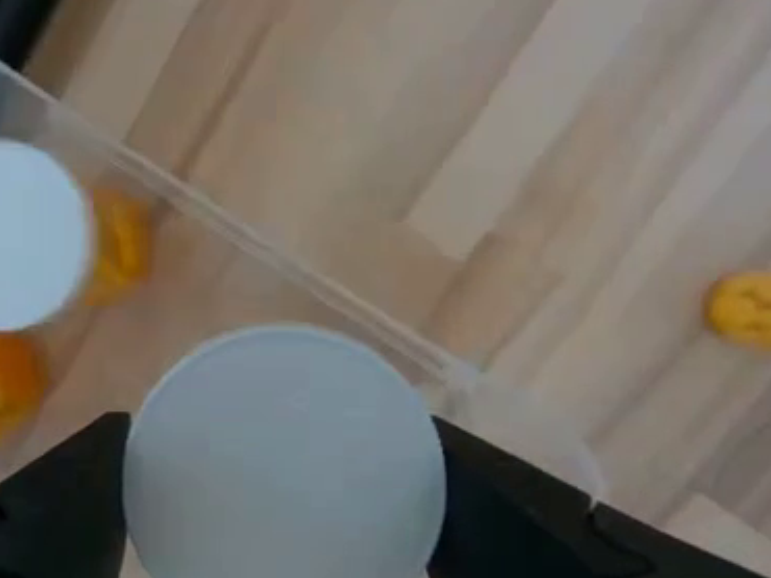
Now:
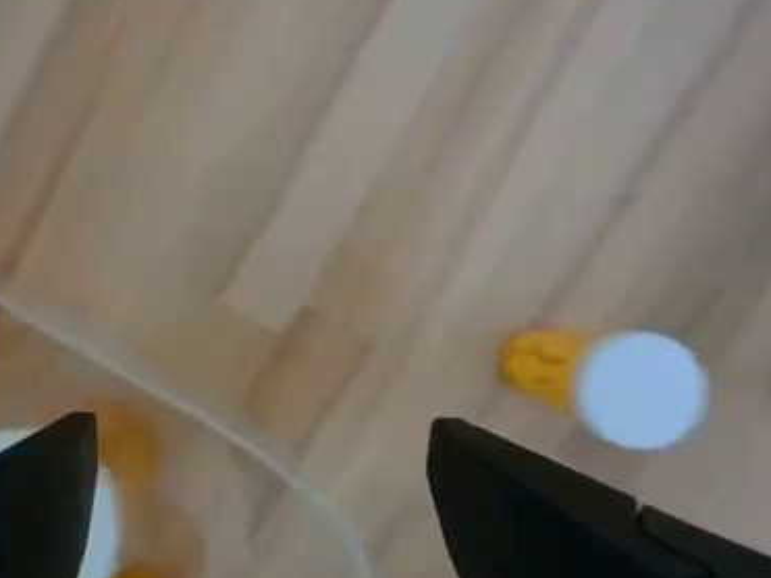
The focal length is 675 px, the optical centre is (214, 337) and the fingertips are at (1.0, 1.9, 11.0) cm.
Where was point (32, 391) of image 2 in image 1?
[196, 310]
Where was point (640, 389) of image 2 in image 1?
out of view
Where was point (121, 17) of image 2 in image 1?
out of view
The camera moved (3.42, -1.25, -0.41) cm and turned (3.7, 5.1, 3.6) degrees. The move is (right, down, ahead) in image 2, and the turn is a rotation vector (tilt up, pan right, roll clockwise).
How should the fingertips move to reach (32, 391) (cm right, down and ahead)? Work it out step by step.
In image 1: (196, 310)
Lens distortion: small
Without the rotation = (196, 310) rotated by (-3.7, -5.1, -3.6) degrees = (135, 357)
Shift in x = 135 - 32 = 103 px
Pixels from centre = 135 - 214 = -79 px
Depth = (focal length * move right - pixels from centre * move ahead) / shift = (675 * 3.42 - (-79) * (-0.41)) / 103 = (2308.5 - 32.39) / 103 = 2276.11 / 103 = 22.1 cm
Right of the camera = (x - centre x) * depth / focal length = (32 - 214) * 22.1 / 675 = -6.0 cm
Down from the camera = (y - centre y) * depth / focal length = (391 - 337) * 22.1 / 675 = 1.8 cm
Offset = (right, down, depth) - fingertips = (-6.0, 1.8, 22.1) - (1.0, 1.9, 11.0) = (-7.0, -0.1, 11.1) cm
If I closed now, would that point be between the fingertips? no
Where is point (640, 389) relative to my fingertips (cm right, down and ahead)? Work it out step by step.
In image 1: out of view, so can't triangulate
Estimated depth: about 14.4 cm
Right of the camera = (x - centre x) * depth / focal length = (640 - 214) * 14.4 / 675 = 9.1 cm
Down from the camera = (y - centre y) * depth / focal length = (389 - 337) * 14.4 / 675 = 1.1 cm
Offset = (right, down, depth) - fingertips = (9.1, 1.1, 14.4) - (1.0, 1.9, 11.0) = (8.1, -0.8, 3.4) cm
If I closed now, would that point be between the fingertips? no
